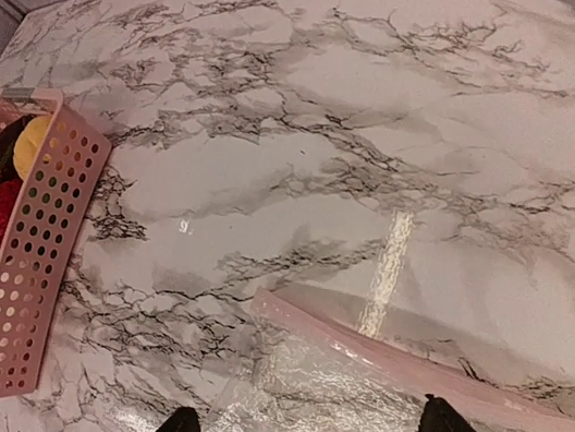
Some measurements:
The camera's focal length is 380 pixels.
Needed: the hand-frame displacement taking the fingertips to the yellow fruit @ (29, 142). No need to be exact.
left 24 centimetres, up 4 centimetres and forward 21 centimetres
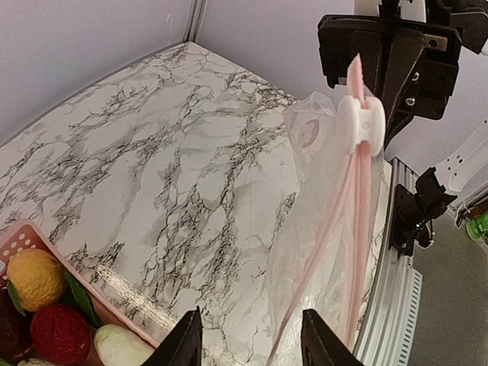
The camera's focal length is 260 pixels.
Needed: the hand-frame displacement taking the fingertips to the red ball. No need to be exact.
left 19 centimetres, down 12 centimetres and forward 4 centimetres
